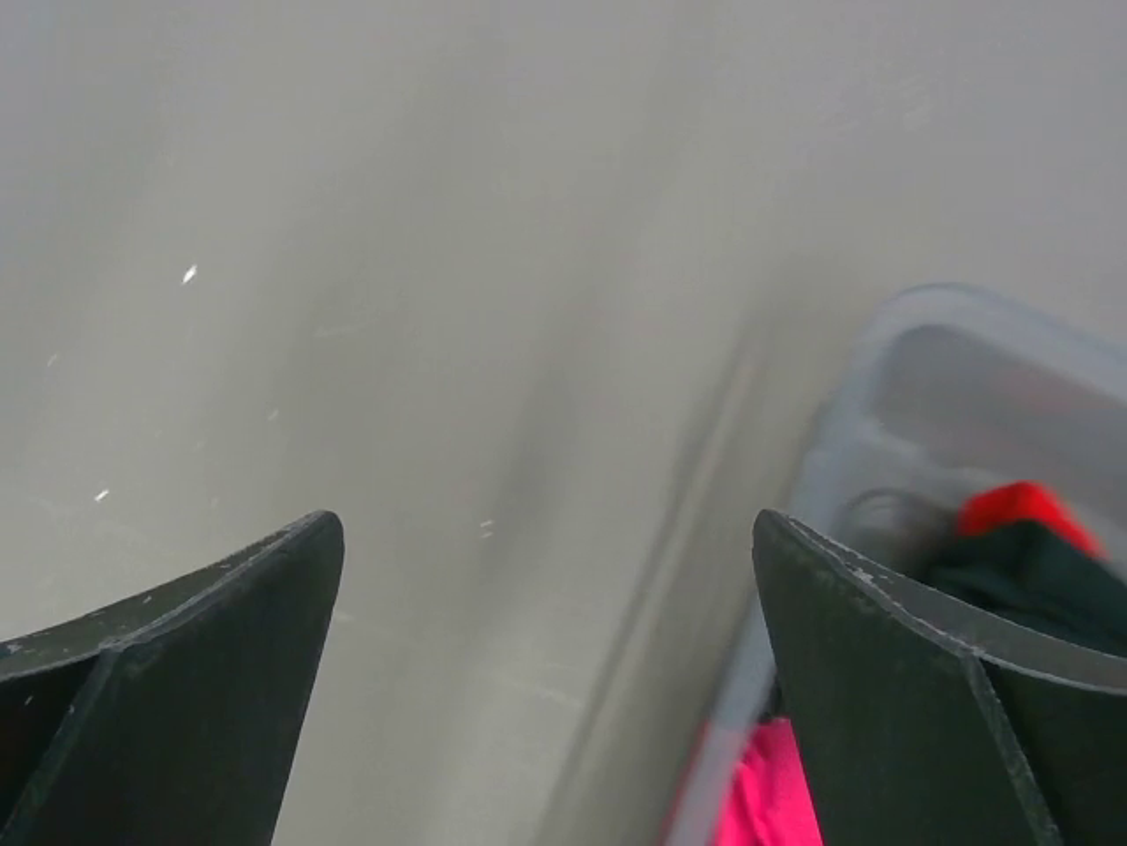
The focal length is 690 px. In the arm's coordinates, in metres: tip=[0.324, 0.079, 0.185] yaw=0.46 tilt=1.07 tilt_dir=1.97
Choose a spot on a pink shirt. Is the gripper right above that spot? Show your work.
Pink shirt: at (775, 783)
Going straight down, the gripper lands at: (508, 545)
Gap right in the picture ~ 0.102 m
Gap up in the picture ~ -0.091 m
Picture right, in the arm's axes = (cos(yaw), sin(yaw)) = (cos(0.46), sin(0.46)) = (0.896, 0.444)
Picture up, in the arm's axes = (-sin(yaw), cos(yaw)) = (-0.444, 0.896)
Move = gap right * picture right + gap up * picture up = 0.102 * (0.896, 0.444) + (-0.091) * (-0.444, 0.896) = (0.132, -0.036) m
New position = tip + move = (0.324, 0.079) + (0.132, -0.036) = (0.456, 0.043) m
Distance to move = sqrt(0.132**2 + (-0.036)**2) = 0.137 m
Lined up (within 0.02 m)? 0.137 >= 0.02, so no
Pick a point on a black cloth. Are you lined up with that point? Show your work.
Black cloth: at (1039, 591)
Going straight down, the gripper lands at: (508, 545)
Gap right in the picture ~ 0.211 m
Gap up in the picture ~ -0.018 m
Picture right, in the arm's axes = (cos(yaw), sin(yaw)) = (cos(0.46), sin(0.46)) = (0.896, 0.444)
Picture up, in the arm's axes = (-sin(yaw), cos(yaw)) = (-0.444, 0.896)
Move = gap right * picture right + gap up * picture up = 0.211 * (0.896, 0.444) + (-0.018) * (-0.444, 0.896) = (0.197, 0.078) m
New position = tip + move = (0.324, 0.079) + (0.197, 0.078) = (0.521, 0.157) m
Distance to move = sqrt(0.197**2 + 0.078**2) = 0.212 m
Lined up (within 0.02 m)? 0.212 >= 0.02, so no
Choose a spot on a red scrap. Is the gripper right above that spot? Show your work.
Red scrap: at (1025, 508)
Going straight down, the gripper lands at: (508, 545)
Gap right in the picture ~ 0.220 m
Gap up in the picture ~ 0.017 m
Picture right, in the arm's axes = (cos(yaw), sin(yaw)) = (cos(0.46), sin(0.46)) = (0.896, 0.444)
Picture up, in the arm's axes = (-sin(yaw), cos(yaw)) = (-0.444, 0.896)
Move = gap right * picture right + gap up * picture up = 0.220 * (0.896, 0.444) + 0.017 * (-0.444, 0.896) = (0.190, 0.113) m
New position = tip + move = (0.324, 0.079) + (0.190, 0.113) = (0.514, 0.192) m
Distance to move = sqrt(0.190**2 + 0.113**2) = 0.221 m
Lined up (within 0.02 m)? 0.221 >= 0.02, so no
